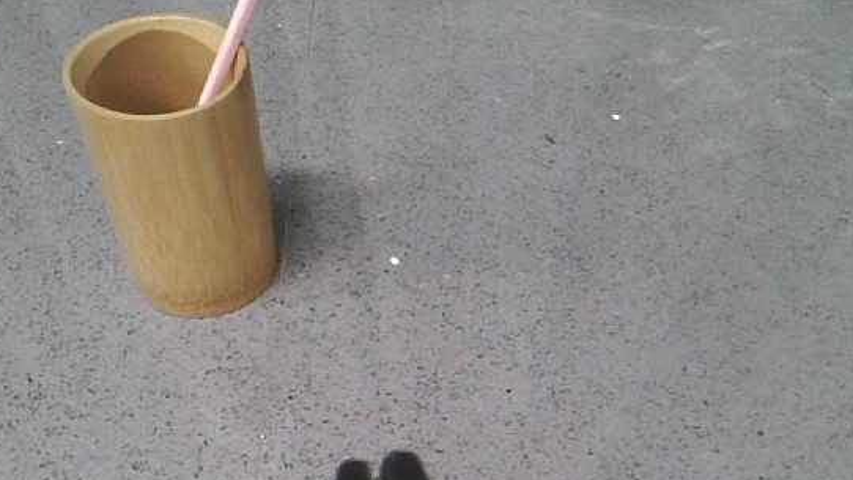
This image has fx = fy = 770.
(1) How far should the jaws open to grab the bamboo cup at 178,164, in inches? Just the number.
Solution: 2.8
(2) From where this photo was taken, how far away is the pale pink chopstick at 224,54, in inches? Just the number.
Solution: 13.3
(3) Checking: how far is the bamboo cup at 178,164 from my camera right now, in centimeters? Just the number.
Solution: 32.6
